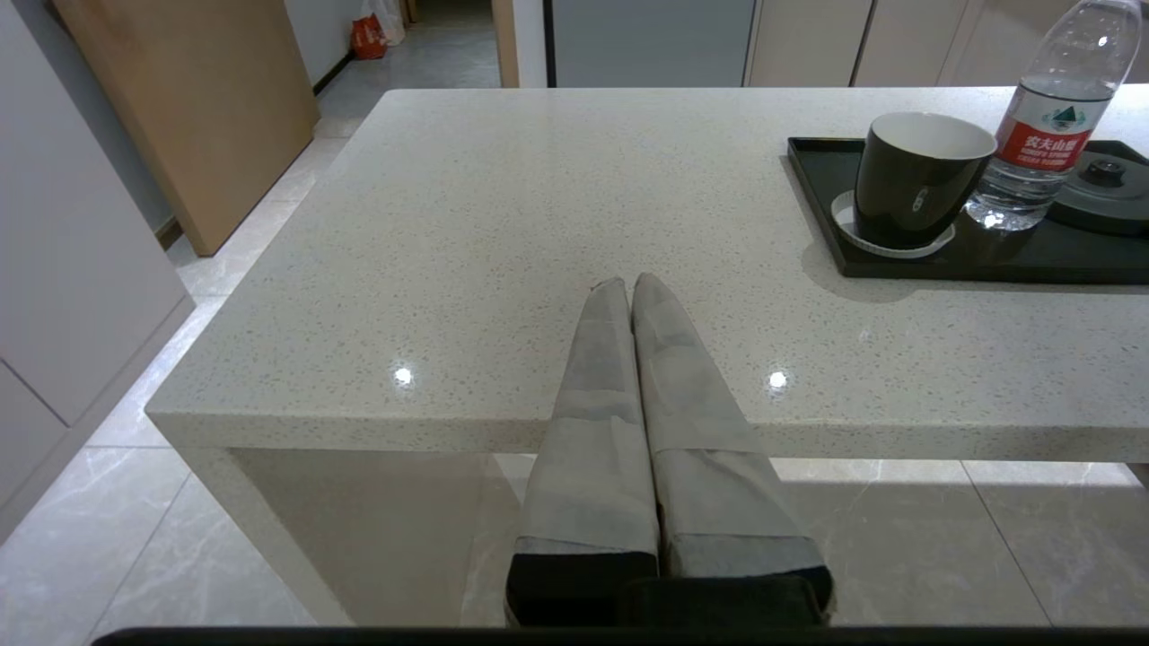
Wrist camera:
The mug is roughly 3.3 in across.
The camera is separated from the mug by 17.3 in.
